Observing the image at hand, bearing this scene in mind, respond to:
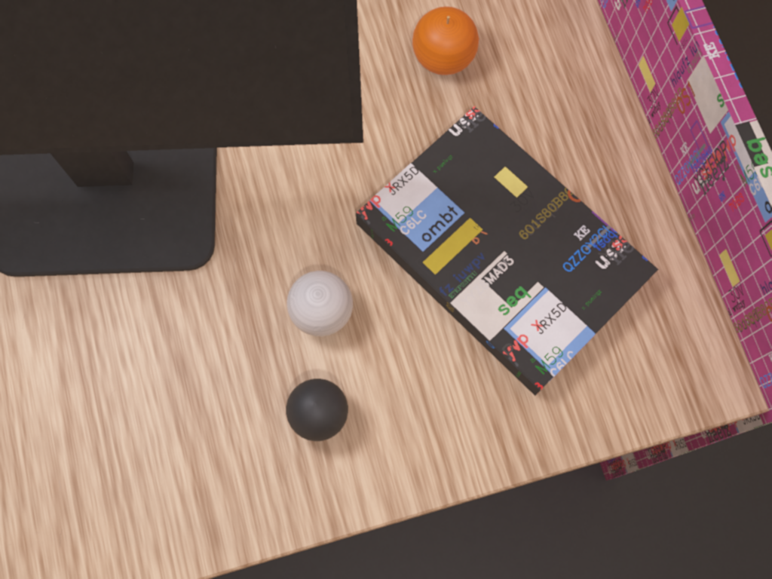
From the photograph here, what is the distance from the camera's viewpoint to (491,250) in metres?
0.841

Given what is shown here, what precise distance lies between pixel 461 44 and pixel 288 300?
312mm

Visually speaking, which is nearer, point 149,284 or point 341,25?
point 341,25

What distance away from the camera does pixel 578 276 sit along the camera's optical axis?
83.3 cm

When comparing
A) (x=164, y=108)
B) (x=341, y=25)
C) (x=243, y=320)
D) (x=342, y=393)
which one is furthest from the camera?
(x=243, y=320)

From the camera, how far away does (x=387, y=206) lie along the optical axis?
85.4cm

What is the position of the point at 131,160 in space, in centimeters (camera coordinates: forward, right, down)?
(88.0, -25.5, -12.9)

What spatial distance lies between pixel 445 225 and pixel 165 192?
0.283m

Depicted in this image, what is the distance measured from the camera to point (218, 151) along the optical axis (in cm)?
90.2

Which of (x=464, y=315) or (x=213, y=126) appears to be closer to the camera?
(x=213, y=126)

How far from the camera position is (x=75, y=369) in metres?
0.835

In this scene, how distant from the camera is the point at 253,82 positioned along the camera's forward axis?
2.242ft

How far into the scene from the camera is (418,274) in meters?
0.835

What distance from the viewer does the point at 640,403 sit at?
2.712ft

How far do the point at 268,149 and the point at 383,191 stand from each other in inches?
5.32

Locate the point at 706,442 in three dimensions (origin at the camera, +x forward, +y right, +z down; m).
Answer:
(0.993, 0.364, 0.174)

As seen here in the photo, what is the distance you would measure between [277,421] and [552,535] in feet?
2.477

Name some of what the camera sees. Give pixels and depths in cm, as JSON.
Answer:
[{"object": "ball", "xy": [317, 409], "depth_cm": 76.7}]
